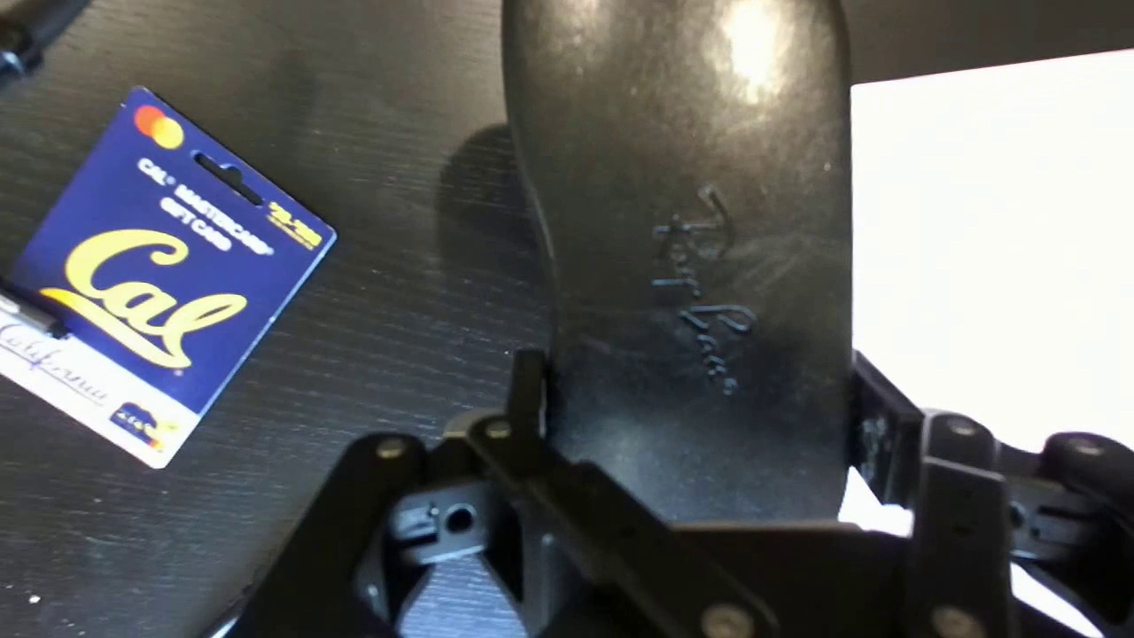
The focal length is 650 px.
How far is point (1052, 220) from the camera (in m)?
0.312
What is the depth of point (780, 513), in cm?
15.3
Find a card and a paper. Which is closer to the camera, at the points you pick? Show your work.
Card: pixel (167, 274), depth ≈ 27.2 cm
Paper: pixel (992, 238), depth ≈ 31.1 cm
Depths: 27.2 < 31.1
Closer: card
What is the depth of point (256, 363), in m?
0.287
